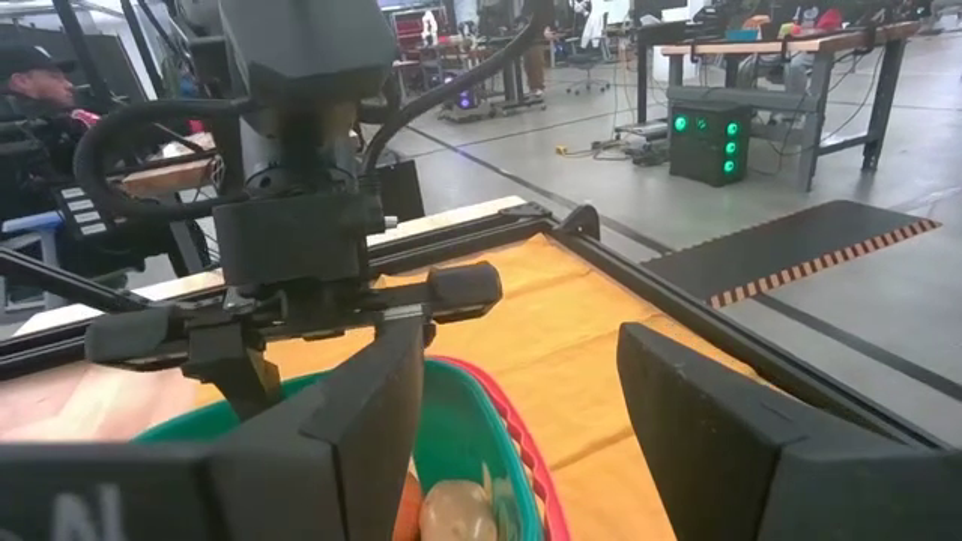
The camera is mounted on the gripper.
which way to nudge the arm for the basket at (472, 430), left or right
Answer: Going by the photo, left.
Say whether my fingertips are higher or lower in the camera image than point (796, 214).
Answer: In the camera image, the fingertips appear lower than point (796, 214).
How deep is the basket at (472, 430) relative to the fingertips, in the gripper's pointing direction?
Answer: Close to 0.131 metres.
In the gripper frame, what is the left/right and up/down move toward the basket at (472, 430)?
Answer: It's 0.015 metres to the left and 0.128 metres down.
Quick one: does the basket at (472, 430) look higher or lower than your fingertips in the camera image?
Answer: The basket at (472, 430) is lower in the camera image.
